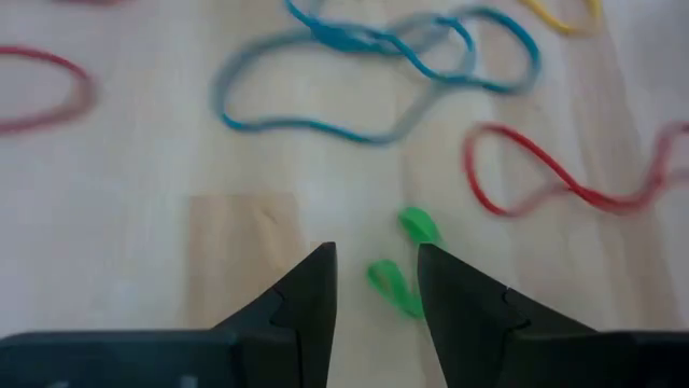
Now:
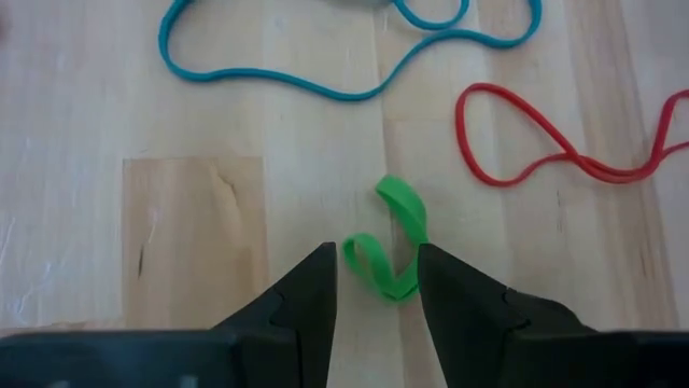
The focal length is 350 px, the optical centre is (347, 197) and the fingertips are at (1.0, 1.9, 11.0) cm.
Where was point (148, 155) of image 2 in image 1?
[205, 192]
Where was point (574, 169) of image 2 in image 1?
[575, 199]
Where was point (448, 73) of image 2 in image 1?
[457, 117]
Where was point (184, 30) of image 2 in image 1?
[237, 88]
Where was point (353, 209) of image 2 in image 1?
[376, 238]
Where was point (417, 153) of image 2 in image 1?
[430, 187]
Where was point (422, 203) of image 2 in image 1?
[437, 230]
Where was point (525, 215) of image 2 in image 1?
[532, 241]
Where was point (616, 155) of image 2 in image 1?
[614, 186]
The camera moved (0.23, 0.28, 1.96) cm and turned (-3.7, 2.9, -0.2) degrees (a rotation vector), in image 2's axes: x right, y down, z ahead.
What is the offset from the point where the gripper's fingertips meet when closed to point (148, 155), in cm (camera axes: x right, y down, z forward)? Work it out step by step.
In image 1: (205, 192)
Lens distortion: small
With the camera's turn undone = (205, 192) rotated by (3.7, -2.9, 0.2) degrees = (183, 168)
Parallax in x = 183 - 148 = 35 px
Pixels from centre = 183 - 347 = -164 px
Depth = (focal length · move right - pixels from centre · move ahead) / parallax = (350 · 0.23 - (-164) · 1.96) / 35 = (80.5 - (-321.44)) / 35 = 401.94 / 35 = 11.5 cm
Right of the camera = (x - centre x) · depth / focal length = (148 - 347) · 11.5 / 350 = -6.5 cm
Down from the camera = (y - centre y) · depth / focal length = (155 - 197) · 11.5 / 350 = -1.4 cm
Offset = (right, down, depth) - fingertips = (-6.5, -1.4, 11.5) - (1.0, 1.9, 11.0) = (-7.5, -3.3, 0.5) cm
Is that point where the fingertips would close? no
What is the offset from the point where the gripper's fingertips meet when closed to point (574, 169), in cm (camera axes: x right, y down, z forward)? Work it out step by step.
In image 1: (575, 199)
Lens distortion: small
With the camera's turn undone = (575, 199) rotated by (3.7, -2.9, 0.2) degrees = (551, 177)
Parallax in x = 551 - 574 = -23 px
Pixels from centre = 551 - 347 = 204 px
Depth = (focal length · move right - pixels from centre · move ahead) / parallax = (350 · 0.23 - 204 · 1.96) / (-23) = (80.5 - 399.84) / (-23) = -319.34 / (-23) = 13.9 cm
Right of the camera = (x - centre x) · depth / focal length = (574 - 347) · 13.9 / 350 = 9.0 cm
Down from the camera = (y - centre y) · depth / focal length = (169 - 197) · 13.9 / 350 = -1.1 cm
Offset = (right, down, depth) - fingertips = (9.0, -1.1, 13.9) - (1.0, 1.9, 11.0) = (8.0, -3.0, 2.9) cm
Is that point where the fingertips would close? no
